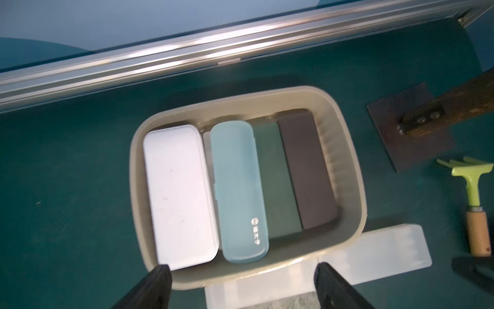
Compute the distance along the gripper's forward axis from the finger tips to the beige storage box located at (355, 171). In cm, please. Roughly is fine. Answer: About 17 cm.
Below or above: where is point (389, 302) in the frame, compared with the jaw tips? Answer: In the frame, point (389, 302) is below the jaw tips.
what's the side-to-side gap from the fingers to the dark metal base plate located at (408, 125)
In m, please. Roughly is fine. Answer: Should be 0.32 m right.
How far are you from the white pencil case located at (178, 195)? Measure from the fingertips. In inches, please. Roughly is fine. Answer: Close to 8 in.
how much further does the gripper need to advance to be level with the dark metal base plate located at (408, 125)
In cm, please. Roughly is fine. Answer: About 27 cm, forward only.
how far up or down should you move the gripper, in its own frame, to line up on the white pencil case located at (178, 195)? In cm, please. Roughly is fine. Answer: Move the gripper 7 cm down.
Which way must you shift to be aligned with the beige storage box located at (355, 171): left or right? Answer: Right, no doubt.
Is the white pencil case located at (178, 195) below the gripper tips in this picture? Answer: No.
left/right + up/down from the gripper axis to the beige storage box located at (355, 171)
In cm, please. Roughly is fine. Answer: Shift 18 cm right and 5 cm down.
